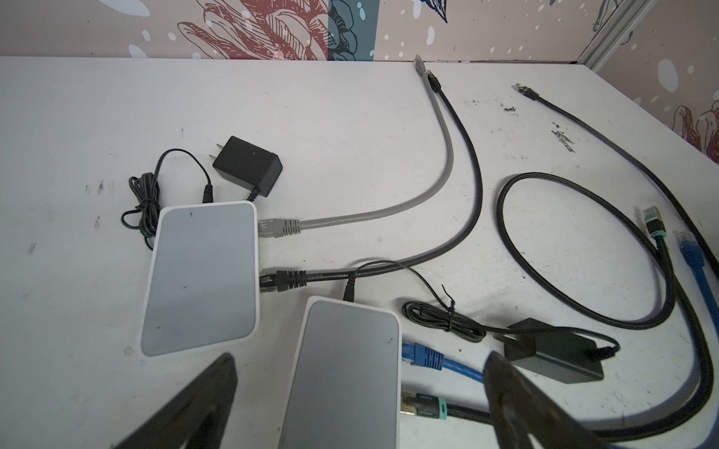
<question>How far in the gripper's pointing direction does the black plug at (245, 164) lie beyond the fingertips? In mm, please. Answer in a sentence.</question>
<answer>The approach-axis offset between the TCP and the black plug at (245, 164) is 167 mm.</answer>
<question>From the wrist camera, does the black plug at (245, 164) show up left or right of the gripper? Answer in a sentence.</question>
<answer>For alignment with the black plug at (245, 164), the direction of travel is left.</answer>
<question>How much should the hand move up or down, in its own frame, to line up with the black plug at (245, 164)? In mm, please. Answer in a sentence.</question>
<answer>In the gripper frame, the vertical correction needed to align with the black plug at (245, 164) is 26 mm up.</answer>
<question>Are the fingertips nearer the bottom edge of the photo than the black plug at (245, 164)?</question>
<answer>Yes.</answer>
